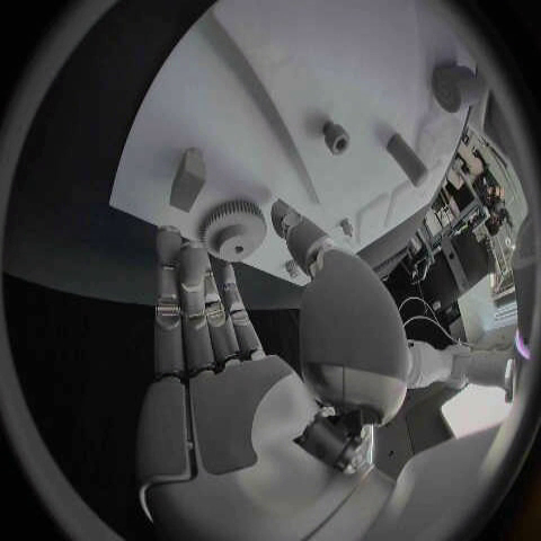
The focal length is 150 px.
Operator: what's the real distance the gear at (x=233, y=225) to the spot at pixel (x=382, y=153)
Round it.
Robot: The distance is about 14 centimetres.
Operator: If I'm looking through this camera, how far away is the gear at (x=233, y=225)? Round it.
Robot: 12 centimetres or so.
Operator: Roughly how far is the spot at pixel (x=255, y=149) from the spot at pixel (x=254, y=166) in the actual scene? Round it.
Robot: Approximately 1 centimetre.
